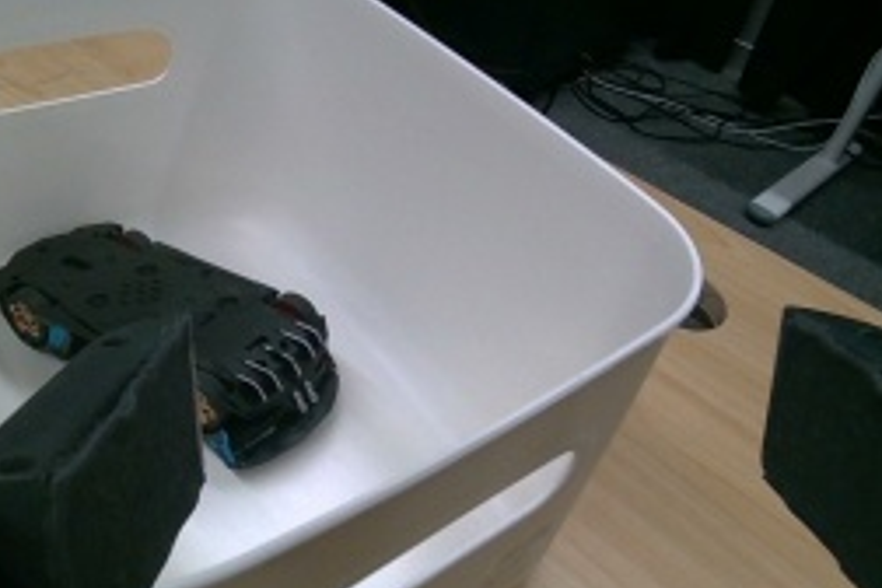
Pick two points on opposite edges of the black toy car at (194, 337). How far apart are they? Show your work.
Actual size: about 14.3 cm
Opposite edges: (36, 242), (323, 416)
Apparent size = sqrt((323 - 36)^2 + (416 - 242)^2) = 336 px
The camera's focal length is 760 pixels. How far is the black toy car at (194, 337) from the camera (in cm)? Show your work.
Depth = focal length * actual size / apparent size = 760 * 14.3 / 336 = 32.3 cm
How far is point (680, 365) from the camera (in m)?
0.37
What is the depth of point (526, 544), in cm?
23.0
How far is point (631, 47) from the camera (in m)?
2.04
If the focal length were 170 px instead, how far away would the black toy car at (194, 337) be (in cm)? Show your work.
Depth = focal length * actual size / apparent size = 170 * 14.3 / 336 = 7.2 cm
